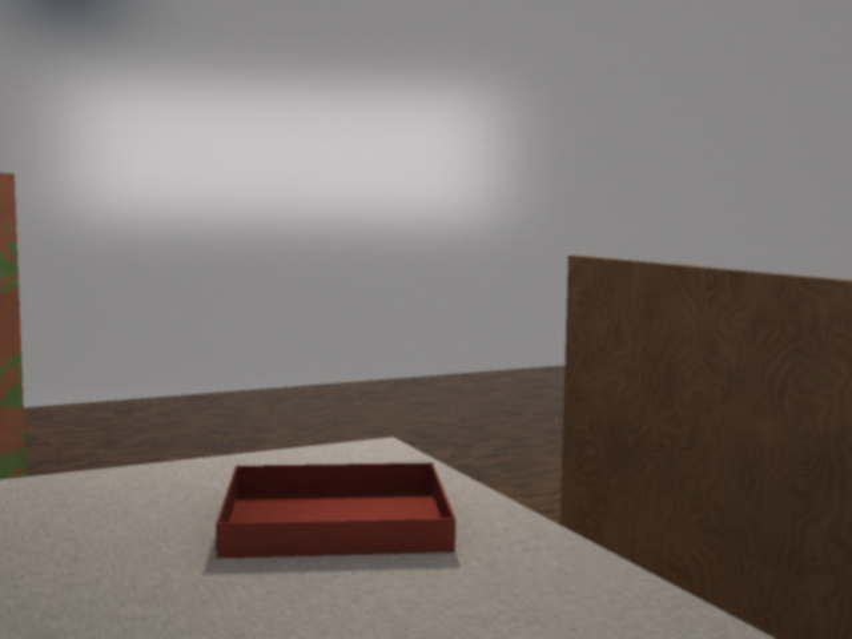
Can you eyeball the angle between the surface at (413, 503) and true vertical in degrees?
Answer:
90
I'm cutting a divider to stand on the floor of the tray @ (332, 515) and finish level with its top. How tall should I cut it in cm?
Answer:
3
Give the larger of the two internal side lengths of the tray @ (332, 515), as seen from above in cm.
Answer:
22
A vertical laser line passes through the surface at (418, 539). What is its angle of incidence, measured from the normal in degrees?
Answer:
90
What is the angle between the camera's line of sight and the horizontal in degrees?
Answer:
7
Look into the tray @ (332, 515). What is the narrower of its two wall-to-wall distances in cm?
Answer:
20
